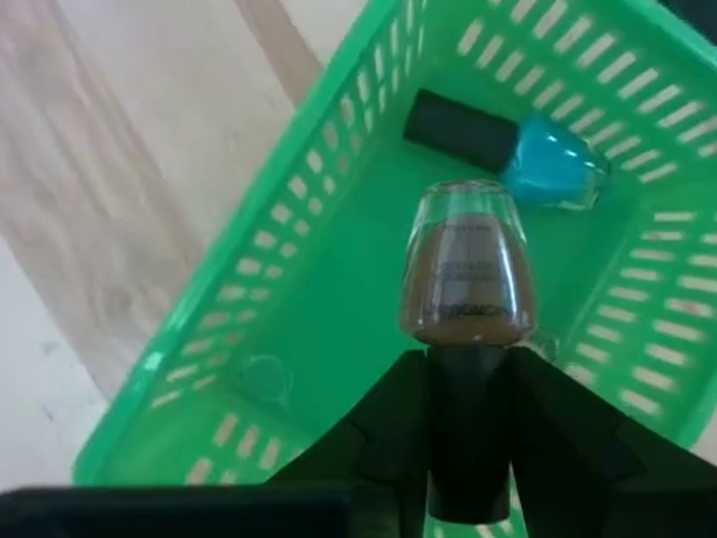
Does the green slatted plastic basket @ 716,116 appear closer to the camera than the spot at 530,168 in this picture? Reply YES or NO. YES
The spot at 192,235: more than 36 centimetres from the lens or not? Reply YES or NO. NO
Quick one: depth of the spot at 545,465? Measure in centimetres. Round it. 7
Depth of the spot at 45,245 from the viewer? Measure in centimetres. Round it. 17
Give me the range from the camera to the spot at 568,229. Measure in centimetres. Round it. 17
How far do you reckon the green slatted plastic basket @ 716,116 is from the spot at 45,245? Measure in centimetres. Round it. 19
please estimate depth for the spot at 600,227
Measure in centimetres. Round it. 17
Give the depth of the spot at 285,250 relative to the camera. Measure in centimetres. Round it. 15
